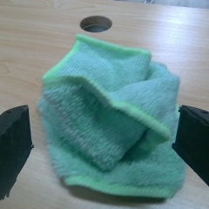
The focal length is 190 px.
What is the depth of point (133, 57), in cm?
15.5
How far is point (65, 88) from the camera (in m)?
0.125
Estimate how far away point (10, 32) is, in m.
0.287
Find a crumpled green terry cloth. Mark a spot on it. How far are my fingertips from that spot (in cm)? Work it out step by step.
Where the fingertips would meet: at (101, 115), depth ~ 11.2 cm
Crumpled green terry cloth: at (111, 118), depth ~ 13.2 cm
Forward = object depth - fingertip depth = 13.2 - 11.2 = 2.0 cm
Right of the fingertips ~ 0.9 cm
Down from the fingertips ~ 0.3 cm
Total distance = sqrt(forward**2 + right**2 + down**2) = sqrt(2.0**2 + 0.9**2 + 0.3**2) = 2.2 cm
